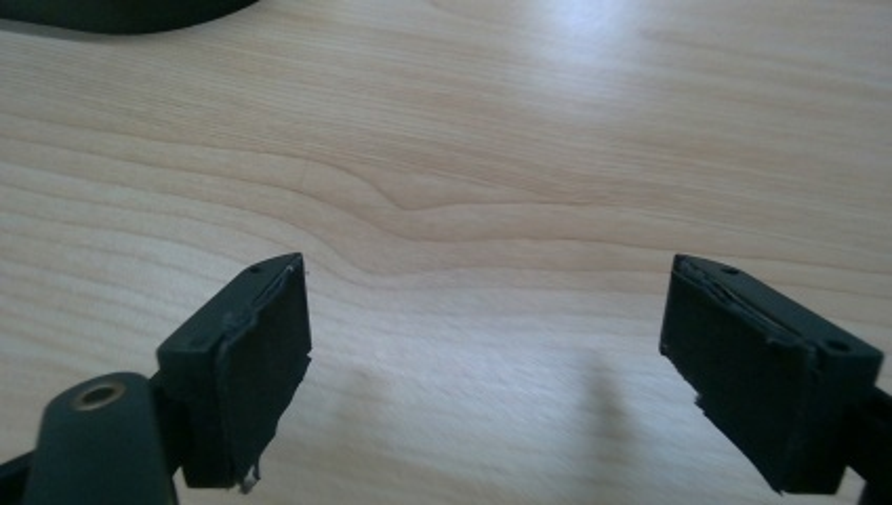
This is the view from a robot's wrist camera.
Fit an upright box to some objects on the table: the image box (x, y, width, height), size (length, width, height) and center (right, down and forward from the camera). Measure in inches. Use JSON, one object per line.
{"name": "black plastic object", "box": [661, 255, 223, 239], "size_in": [1.9, 0.6, 1.9], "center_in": [2.4, 1.0, 3.9]}
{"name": "black plastic object", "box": [156, 255, 155, 233], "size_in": [1.9, 0.5, 2.0], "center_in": [-1.6, 1.0, 3.9]}

